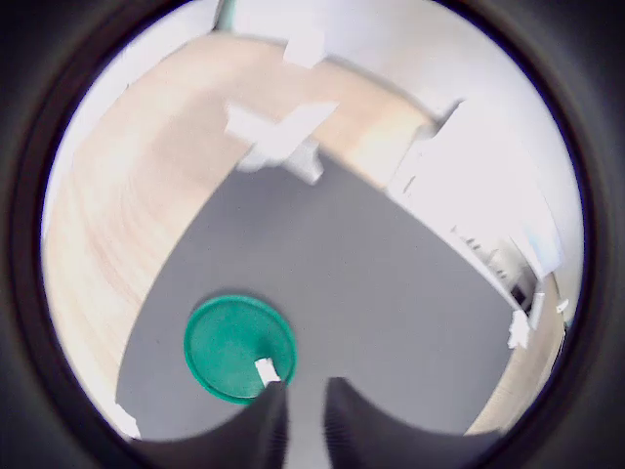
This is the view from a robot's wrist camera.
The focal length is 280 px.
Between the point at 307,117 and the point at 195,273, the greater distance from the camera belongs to the point at 307,117.
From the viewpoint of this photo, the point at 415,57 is 0.189 meters away.
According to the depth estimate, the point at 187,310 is 0.182 meters from the camera.
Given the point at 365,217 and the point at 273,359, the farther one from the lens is the point at 365,217.
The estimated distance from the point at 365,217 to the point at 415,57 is 0.187 meters.
